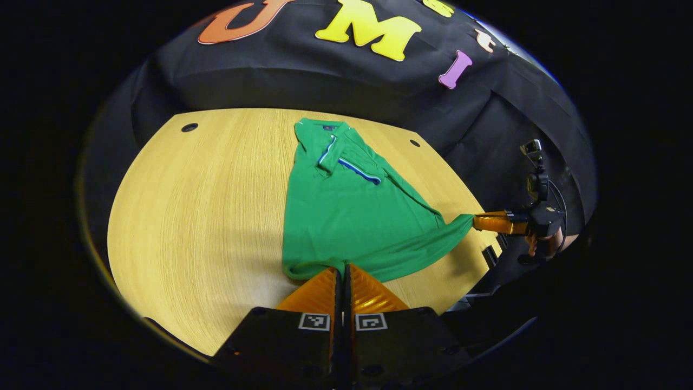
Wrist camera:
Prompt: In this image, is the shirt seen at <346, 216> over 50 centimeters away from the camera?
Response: Nope.

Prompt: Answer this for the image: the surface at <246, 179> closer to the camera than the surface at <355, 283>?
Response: Nope.

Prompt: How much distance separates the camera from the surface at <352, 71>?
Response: About 44.1 centimeters.

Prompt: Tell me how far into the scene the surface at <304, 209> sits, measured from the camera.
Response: About 25.5 centimeters.

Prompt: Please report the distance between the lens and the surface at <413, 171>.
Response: About 44.9 centimeters.

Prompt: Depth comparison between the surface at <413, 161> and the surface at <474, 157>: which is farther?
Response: The surface at <474, 157>.

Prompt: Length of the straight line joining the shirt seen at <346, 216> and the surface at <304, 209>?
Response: About 6.7 centimeters.

